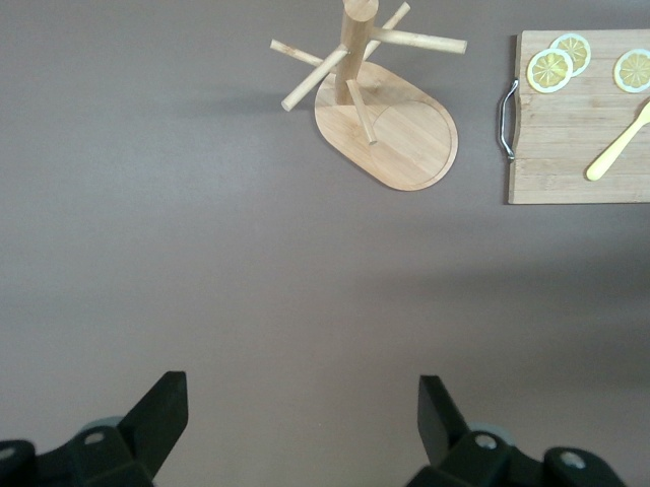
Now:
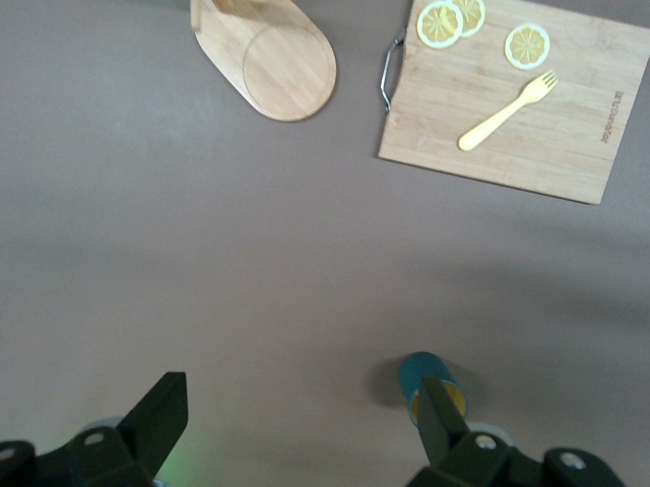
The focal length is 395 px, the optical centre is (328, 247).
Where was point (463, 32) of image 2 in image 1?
[573, 73]
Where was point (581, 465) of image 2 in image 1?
on the gripper
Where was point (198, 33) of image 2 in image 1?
[322, 128]
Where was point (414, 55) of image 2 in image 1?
[529, 103]
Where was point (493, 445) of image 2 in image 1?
on the gripper
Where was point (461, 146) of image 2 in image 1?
[589, 177]
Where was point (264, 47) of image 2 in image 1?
[385, 126]
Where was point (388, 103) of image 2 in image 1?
[511, 153]
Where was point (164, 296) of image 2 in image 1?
[327, 377]
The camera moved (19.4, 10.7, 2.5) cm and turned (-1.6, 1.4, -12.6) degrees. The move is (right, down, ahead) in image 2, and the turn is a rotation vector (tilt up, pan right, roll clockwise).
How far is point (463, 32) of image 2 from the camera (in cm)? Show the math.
Same point in image 1: (573, 73)
Lens distortion: small
Corrected for the turn = (573, 73) rotated by (1.6, -1.4, 12.6) degrees = (595, 119)
Shift in x = 595 − 463 = 132 px
Pixels from centre = 595 − 328 = 267 px
Depth = (focal length × move right − pixels from centre × move ahead) ÷ shift = (395 × 19.4 − 267 × 2.5) ÷ 132 = (7663 − 667.5) ÷ 132 = 6995.5 ÷ 132 = 53.0 cm
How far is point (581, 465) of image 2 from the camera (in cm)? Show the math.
Same point in image 1: it moves with the camera, so can't triangulate
Depth by eye ≈ 9.3 cm
